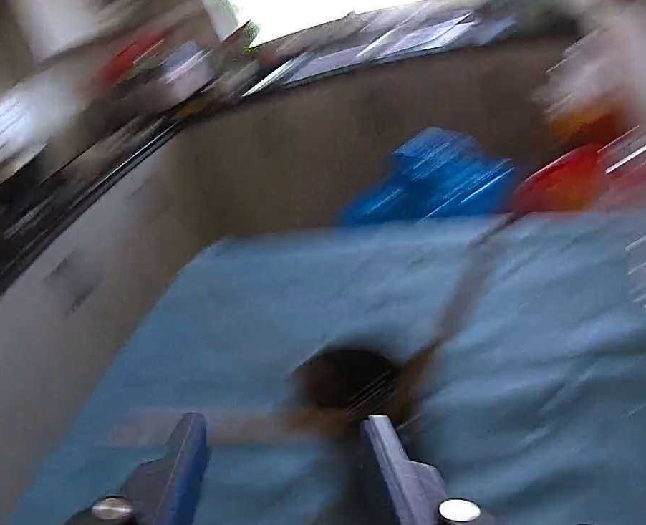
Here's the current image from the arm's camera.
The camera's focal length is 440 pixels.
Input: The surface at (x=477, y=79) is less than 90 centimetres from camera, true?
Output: No.
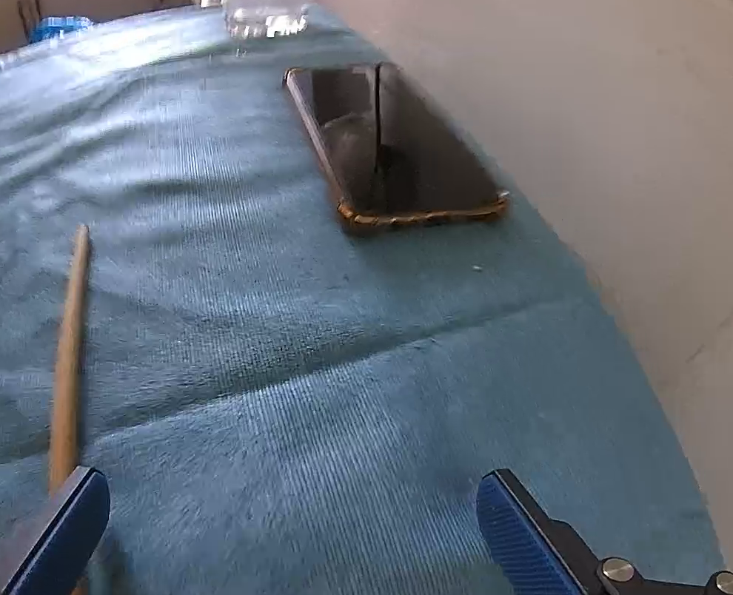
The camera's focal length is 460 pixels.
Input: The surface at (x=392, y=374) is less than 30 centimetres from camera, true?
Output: Yes.
